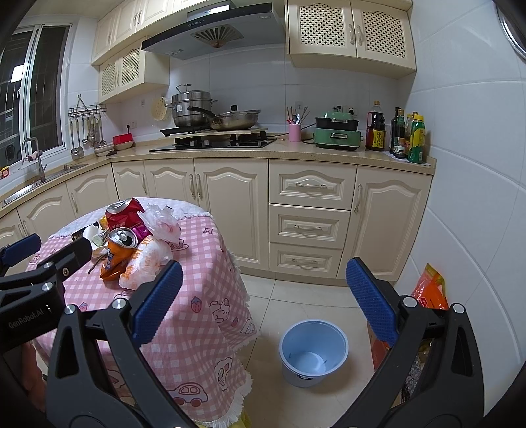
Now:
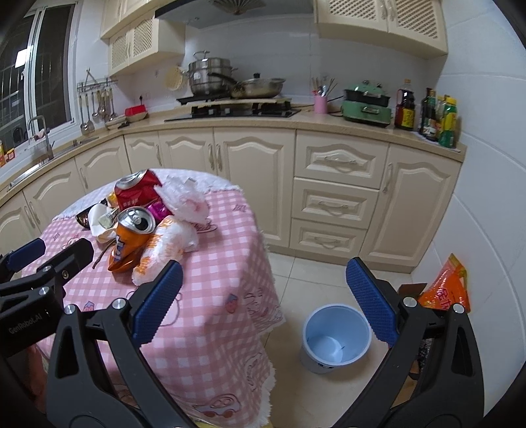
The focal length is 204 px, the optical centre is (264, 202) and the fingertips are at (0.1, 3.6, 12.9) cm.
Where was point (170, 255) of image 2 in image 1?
[148, 265]
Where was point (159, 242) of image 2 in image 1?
[140, 255]
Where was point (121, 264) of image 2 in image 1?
[110, 273]
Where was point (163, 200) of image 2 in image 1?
[144, 223]
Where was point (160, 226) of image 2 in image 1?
[142, 243]
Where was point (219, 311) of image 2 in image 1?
[185, 309]
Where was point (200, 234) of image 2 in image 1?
[174, 251]
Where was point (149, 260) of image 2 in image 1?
[132, 268]
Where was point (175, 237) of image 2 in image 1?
[153, 252]
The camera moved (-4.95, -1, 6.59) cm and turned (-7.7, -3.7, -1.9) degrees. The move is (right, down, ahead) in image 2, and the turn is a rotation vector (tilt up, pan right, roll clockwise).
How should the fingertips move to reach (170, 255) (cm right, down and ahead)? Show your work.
Match in image 1: (148, 265)
Lens distortion: too large to triangulate
Depth by eye ~ 22.5 cm
Right of the camera ~ -11.6 cm
Down from the camera ~ 6.5 cm
Offset = (right, down, depth) - fingertips = (-11.6, 6.5, 22.5) - (0.1, 3.6, 12.9) = (-11.7, 2.9, 9.6) cm
Between the fingers? no
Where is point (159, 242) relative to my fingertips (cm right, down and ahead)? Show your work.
Match in image 1: (140, 255)
Lens distortion: too large to triangulate
Depth by eye ~ 22.5 cm
Right of the camera ~ -13.0 cm
Down from the camera ~ 5.0 cm
Offset = (right, down, depth) - fingertips = (-13.0, 5.0, 22.5) - (0.1, 3.6, 12.9) = (-13.1, 1.4, 9.6) cm
Between the fingers? no
